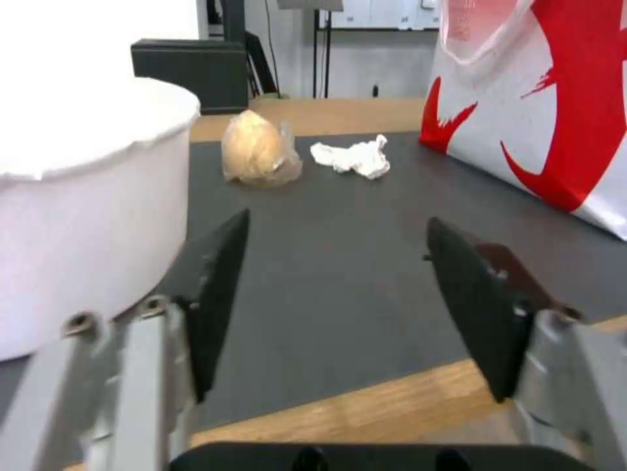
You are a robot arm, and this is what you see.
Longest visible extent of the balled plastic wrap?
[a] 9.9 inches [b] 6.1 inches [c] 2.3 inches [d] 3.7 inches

d

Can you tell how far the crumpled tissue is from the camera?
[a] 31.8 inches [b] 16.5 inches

b

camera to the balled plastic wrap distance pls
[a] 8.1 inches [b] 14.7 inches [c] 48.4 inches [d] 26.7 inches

b

